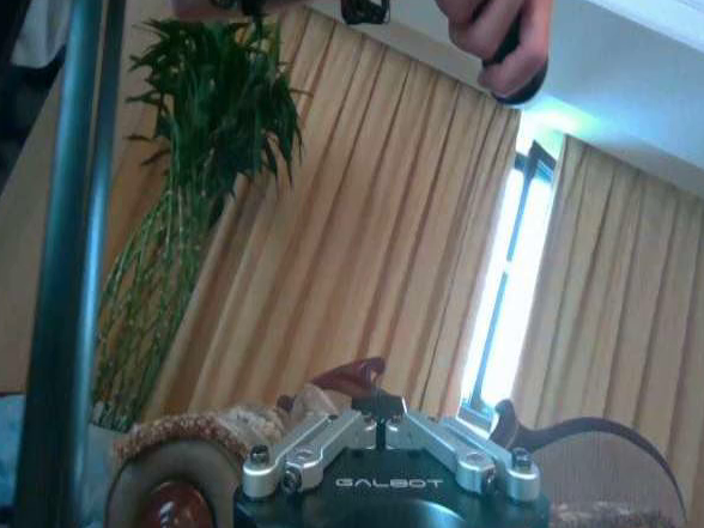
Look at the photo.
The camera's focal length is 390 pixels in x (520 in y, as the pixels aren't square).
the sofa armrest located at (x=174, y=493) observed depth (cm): 71.5
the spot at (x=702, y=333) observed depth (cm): 242.1
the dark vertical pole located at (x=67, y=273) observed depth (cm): 20.3
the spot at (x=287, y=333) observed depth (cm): 224.2
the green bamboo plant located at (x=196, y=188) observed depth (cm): 168.3
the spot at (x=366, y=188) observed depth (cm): 246.1
